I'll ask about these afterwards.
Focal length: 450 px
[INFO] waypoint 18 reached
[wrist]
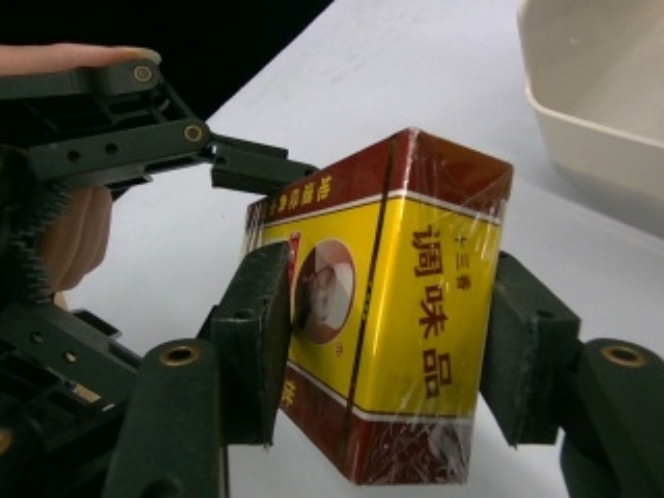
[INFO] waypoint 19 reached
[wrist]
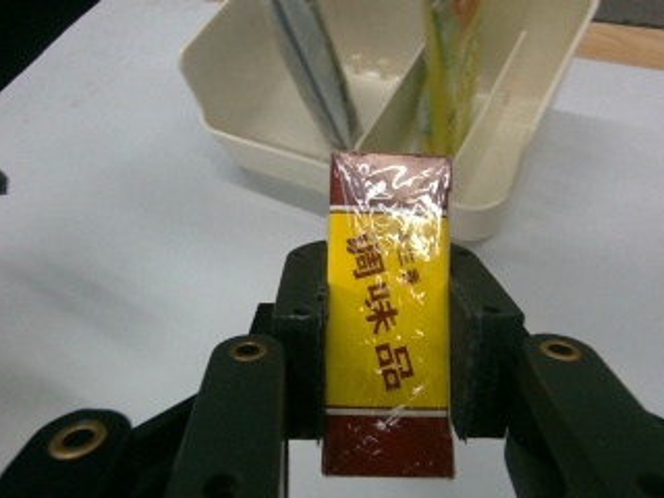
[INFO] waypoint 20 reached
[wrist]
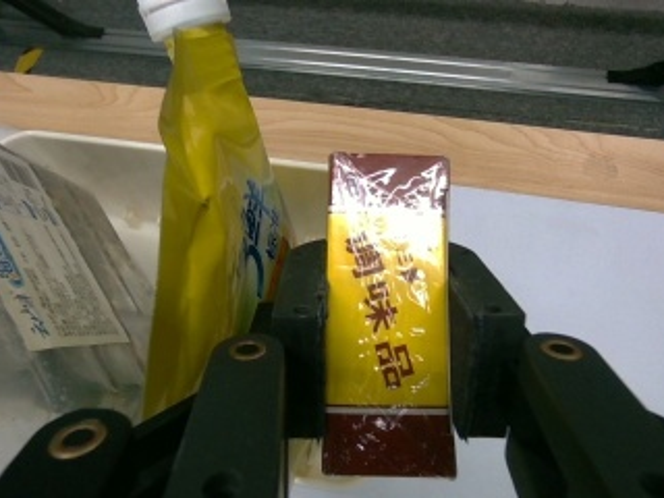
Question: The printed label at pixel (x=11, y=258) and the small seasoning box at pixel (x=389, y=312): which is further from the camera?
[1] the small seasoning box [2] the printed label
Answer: 2

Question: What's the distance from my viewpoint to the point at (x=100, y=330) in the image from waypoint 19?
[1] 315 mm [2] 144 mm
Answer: 1

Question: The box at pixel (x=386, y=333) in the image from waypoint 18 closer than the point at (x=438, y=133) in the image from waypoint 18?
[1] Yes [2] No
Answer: 1

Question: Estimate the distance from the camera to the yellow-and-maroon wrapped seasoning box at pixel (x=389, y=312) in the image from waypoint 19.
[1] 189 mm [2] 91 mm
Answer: 2

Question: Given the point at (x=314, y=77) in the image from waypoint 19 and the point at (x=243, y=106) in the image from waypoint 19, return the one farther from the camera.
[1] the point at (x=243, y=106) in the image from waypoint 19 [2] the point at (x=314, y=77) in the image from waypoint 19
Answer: 1

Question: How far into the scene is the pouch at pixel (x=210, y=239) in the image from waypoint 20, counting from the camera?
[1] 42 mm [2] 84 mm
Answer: 2

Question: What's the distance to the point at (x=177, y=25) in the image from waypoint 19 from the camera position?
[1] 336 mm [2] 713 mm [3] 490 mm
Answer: 3

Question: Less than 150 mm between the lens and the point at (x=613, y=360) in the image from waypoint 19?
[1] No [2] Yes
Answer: 1

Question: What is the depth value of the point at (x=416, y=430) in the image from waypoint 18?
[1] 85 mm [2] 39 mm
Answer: 1

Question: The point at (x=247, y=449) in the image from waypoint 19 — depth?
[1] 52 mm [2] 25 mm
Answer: 1

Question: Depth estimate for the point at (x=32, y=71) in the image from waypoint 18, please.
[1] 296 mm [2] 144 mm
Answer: 2

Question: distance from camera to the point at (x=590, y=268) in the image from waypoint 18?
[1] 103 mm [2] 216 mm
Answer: 2

